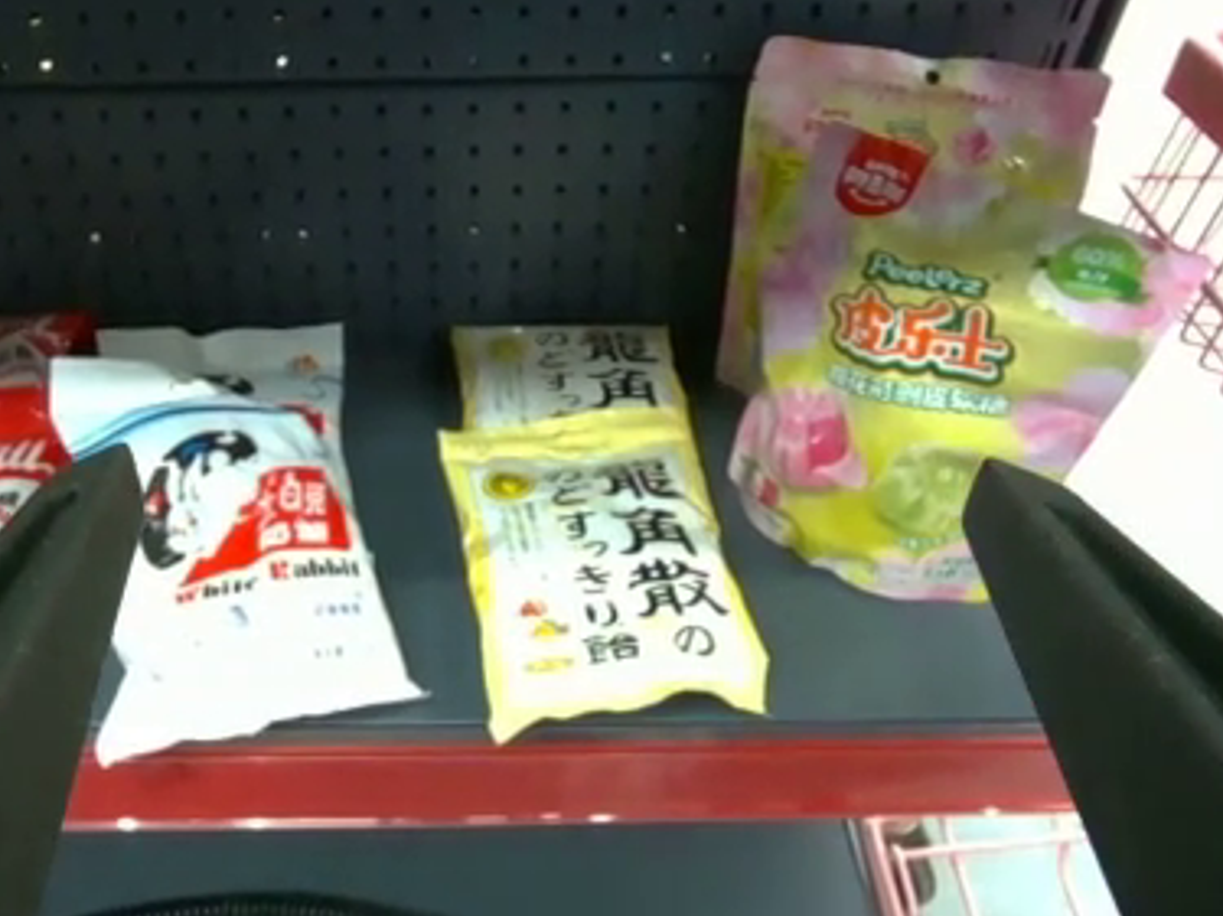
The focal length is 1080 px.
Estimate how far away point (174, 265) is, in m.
0.589
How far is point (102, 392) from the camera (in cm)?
48.3
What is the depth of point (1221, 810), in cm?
8.5
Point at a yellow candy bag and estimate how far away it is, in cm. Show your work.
Position in the image: (608, 601)
Opposite edges: (473, 596), (720, 552)
Size in pixels = √((720 - 473)² + (596 - 552)²) = 251 px
Physical size ≈ 11.6 cm
Depth = focal length × physical size / size in pixels = 1080 × 11.6 / 251 = 49.9 cm
